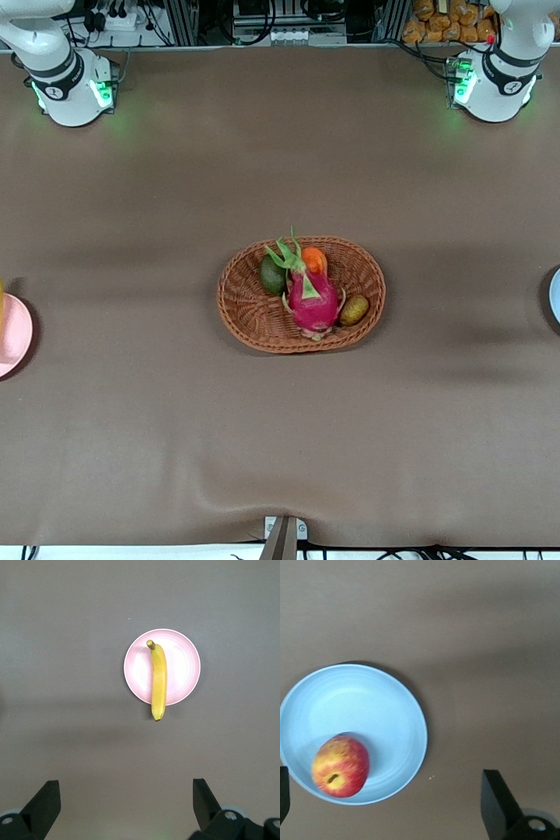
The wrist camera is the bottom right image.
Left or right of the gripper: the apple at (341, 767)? left
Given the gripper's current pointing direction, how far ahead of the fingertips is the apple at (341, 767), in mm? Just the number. 226
